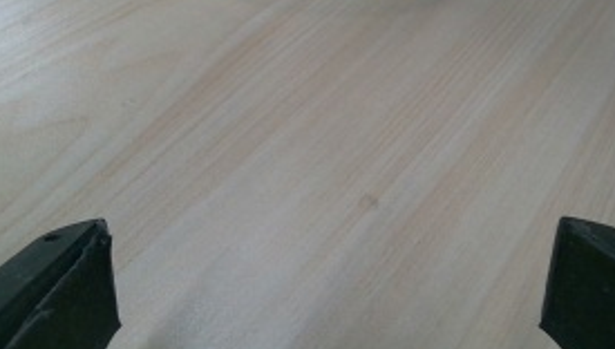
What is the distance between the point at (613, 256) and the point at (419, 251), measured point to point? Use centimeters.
6.9
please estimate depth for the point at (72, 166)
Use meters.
0.147
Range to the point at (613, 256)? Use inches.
3.1
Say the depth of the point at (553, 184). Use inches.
6.6
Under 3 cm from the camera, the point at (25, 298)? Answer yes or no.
No
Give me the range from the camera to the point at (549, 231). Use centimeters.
15.6
